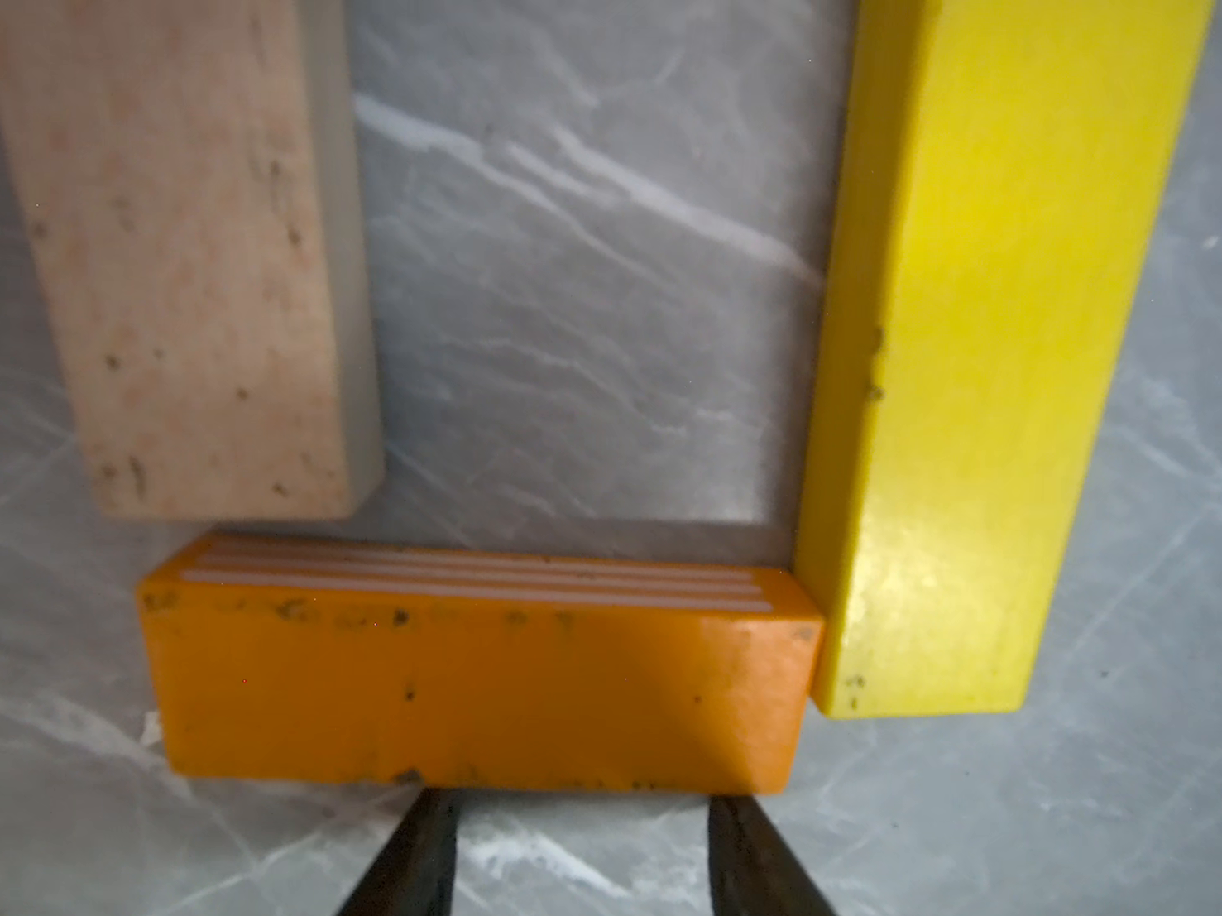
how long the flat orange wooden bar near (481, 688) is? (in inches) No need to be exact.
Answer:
3 in.
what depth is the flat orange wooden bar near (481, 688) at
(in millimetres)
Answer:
72 mm.
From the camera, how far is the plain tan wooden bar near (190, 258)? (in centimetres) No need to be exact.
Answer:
6 cm.
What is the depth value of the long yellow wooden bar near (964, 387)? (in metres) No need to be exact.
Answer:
0.07 m.
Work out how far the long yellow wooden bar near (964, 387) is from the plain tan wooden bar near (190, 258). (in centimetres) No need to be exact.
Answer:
9 cm.
